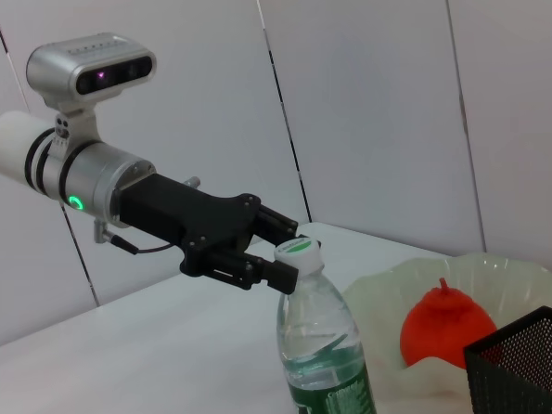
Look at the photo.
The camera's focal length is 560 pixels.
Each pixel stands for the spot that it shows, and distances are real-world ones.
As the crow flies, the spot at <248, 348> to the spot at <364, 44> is 43 cm.
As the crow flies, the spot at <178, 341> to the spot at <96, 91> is 40 cm.
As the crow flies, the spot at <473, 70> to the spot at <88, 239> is 61 cm.
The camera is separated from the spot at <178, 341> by 70 cm.
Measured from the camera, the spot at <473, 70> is 63 cm away.
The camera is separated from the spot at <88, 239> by 89 cm.
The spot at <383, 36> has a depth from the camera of 73 cm.
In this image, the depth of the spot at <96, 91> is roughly 39 cm.
